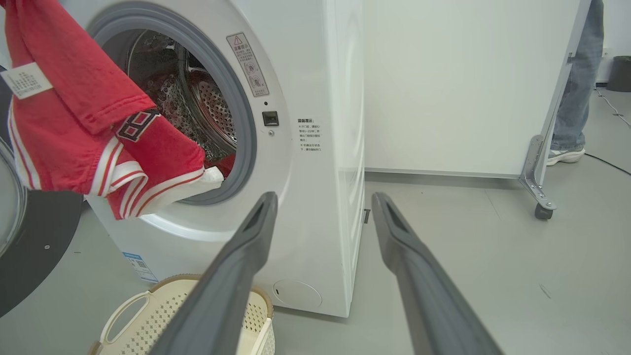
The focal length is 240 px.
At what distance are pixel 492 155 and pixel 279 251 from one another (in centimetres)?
80.8

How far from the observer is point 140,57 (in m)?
0.46

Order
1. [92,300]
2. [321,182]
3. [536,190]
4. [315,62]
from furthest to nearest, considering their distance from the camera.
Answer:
[536,190] → [92,300] → [321,182] → [315,62]

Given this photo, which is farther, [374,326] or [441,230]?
[441,230]

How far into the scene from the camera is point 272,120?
337mm

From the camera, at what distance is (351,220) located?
1.618 feet

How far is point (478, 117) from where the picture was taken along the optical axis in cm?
76.7

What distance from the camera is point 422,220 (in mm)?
814

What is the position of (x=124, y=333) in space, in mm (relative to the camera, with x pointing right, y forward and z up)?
(-340, 421, -252)

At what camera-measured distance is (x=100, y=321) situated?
22.84 inches

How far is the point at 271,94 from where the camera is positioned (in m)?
0.32

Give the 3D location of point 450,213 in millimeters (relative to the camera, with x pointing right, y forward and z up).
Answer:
(465, 826, -67)

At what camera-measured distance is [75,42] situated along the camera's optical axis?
0.21m

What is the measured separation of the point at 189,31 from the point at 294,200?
0.844 ft

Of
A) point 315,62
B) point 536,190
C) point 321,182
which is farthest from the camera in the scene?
point 536,190

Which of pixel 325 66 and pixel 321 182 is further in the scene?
pixel 321 182

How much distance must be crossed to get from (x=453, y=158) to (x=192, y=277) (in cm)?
88.6

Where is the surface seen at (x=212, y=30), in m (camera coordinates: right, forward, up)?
(-0.124, 0.293, 0.198)

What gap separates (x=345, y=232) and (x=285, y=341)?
0.955ft

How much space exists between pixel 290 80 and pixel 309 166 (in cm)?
11.2

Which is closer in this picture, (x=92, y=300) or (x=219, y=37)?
(x=219, y=37)

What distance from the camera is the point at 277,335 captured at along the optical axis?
1.740 feet

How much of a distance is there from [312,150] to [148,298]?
448mm
